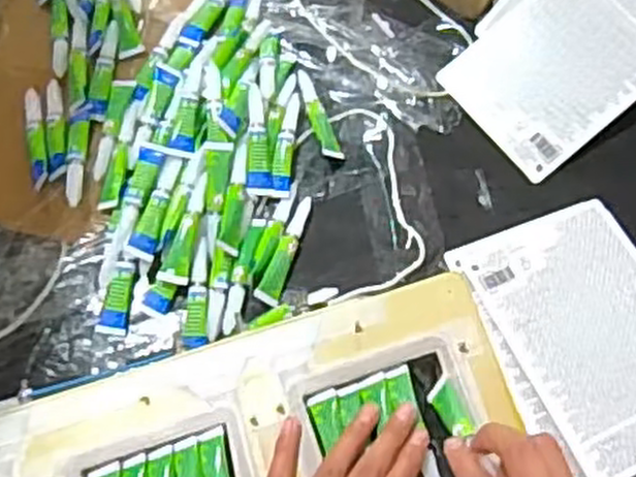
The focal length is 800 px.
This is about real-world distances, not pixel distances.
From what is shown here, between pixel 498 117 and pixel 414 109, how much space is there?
0.064 meters

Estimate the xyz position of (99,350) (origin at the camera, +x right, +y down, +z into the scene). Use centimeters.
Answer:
(-14.4, 7.3, 55.1)

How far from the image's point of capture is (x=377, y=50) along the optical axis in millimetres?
623

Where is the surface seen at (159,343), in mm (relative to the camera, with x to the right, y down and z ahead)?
(-104, 68, 549)

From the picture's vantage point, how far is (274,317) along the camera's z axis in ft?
1.790

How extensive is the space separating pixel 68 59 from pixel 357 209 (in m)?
0.250

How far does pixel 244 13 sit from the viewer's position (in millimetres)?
623

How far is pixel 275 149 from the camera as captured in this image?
0.585 m

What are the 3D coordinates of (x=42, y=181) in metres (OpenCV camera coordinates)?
(-0.196, -0.043, 0.583)

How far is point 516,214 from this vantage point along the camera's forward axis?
1.883 feet

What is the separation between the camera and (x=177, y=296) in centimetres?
55.6

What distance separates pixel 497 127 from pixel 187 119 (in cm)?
23.1

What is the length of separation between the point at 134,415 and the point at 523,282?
0.872 ft

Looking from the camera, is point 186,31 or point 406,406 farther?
point 186,31

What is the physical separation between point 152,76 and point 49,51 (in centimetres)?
8.7

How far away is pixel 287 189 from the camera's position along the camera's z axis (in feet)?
1.906

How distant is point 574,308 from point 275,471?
0.221 meters

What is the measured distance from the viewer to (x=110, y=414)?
19.78 inches

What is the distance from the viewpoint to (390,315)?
0.515m
